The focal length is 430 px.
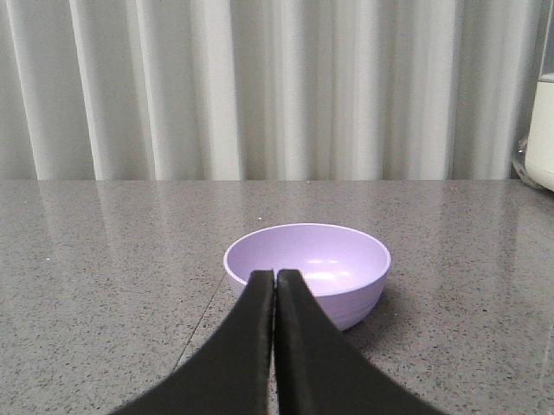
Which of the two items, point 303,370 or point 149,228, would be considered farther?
point 149,228

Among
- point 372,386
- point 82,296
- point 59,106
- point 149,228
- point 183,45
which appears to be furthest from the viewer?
point 59,106

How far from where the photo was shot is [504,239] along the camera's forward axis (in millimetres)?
501

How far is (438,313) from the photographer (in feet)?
1.19

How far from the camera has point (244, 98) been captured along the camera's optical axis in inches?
30.51

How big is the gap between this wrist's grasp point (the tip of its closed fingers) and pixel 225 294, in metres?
0.30

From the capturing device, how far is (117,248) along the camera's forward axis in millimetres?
523

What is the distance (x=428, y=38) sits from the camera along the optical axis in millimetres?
706

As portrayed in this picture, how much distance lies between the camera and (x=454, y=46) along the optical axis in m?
0.69

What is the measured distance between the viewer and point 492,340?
32.6cm

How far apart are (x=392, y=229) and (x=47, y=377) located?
0.40 meters

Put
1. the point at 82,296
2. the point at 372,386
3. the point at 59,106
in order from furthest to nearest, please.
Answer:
the point at 59,106
the point at 82,296
the point at 372,386

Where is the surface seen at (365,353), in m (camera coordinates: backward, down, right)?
(-0.317, 0.117, 0.065)

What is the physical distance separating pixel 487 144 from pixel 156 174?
61.1 centimetres

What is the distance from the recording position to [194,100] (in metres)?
0.82

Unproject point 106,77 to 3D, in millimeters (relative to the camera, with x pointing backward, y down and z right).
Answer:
(-804, -217, -318)

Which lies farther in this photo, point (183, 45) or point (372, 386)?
point (183, 45)

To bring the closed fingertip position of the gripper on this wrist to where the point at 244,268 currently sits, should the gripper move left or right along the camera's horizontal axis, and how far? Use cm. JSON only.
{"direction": "left", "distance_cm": 2.8}

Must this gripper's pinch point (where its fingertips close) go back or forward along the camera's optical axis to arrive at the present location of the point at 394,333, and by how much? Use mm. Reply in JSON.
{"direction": "forward", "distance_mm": 218}

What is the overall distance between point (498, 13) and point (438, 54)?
11.3 cm

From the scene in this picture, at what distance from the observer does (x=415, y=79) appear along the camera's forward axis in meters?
0.74

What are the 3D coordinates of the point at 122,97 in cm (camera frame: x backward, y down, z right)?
(-82.9, -18.6, -29.7)

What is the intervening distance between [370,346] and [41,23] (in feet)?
2.65

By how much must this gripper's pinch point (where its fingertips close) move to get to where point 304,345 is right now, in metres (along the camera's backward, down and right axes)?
(0.041, -0.002, 0.005)

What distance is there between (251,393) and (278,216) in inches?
21.34

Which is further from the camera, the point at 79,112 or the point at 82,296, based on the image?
the point at 79,112

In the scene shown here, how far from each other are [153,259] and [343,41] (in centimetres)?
48.3
